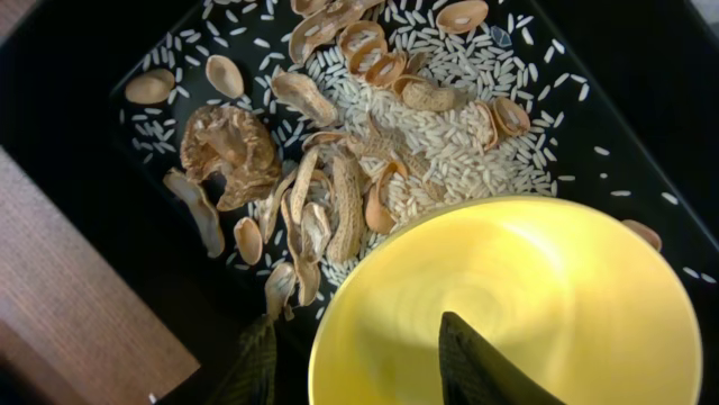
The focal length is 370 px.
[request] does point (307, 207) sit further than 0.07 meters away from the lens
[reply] Yes
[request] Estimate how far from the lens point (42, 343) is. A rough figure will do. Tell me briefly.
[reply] The scene depth at point (42, 343) is 0.18 meters.
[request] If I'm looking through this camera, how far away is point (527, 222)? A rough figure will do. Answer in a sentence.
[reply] From where the picture was taken, point (527, 222) is about 0.14 meters away.
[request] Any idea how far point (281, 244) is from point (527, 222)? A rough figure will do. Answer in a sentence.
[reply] Point (527, 222) lies at a distance from point (281, 244) of about 0.10 meters.
